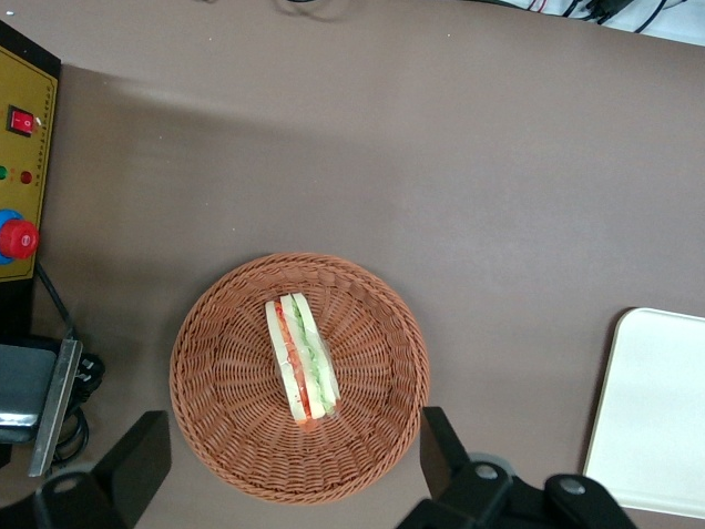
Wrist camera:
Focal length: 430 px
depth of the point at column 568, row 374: 56 centimeters.
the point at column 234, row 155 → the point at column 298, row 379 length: 28 centimeters.
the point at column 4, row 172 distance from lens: 45 centimeters.
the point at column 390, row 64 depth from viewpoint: 53 centimeters.
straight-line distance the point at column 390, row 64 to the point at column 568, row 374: 45 centimeters.
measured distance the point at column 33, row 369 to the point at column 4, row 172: 21 centimeters.
